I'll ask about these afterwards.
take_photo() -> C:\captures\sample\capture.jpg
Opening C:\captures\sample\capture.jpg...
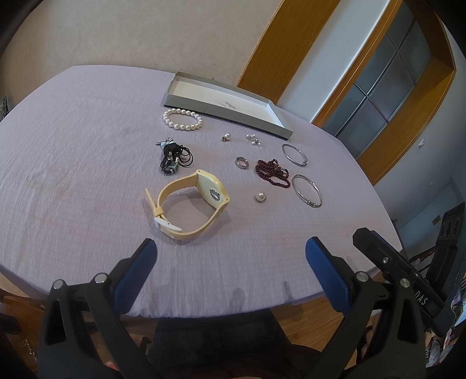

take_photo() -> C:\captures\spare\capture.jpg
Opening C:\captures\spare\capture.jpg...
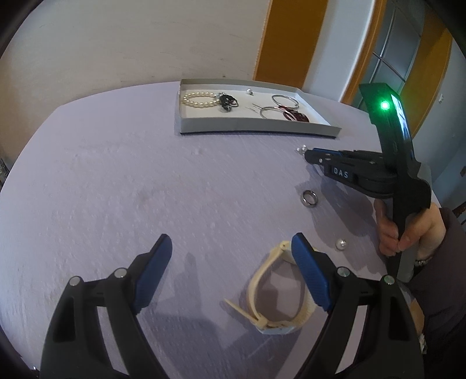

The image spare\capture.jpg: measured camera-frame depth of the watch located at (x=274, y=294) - 13 cm.
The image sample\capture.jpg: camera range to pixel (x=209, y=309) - 13 cm.
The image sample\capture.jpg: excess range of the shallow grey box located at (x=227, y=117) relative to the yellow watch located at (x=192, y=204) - 15 cm.
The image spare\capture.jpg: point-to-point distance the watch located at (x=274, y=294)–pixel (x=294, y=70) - 54 cm.
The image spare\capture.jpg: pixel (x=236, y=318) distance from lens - 11 cm.
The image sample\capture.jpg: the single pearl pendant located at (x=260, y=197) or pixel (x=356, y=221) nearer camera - The single pearl pendant located at (x=260, y=197).
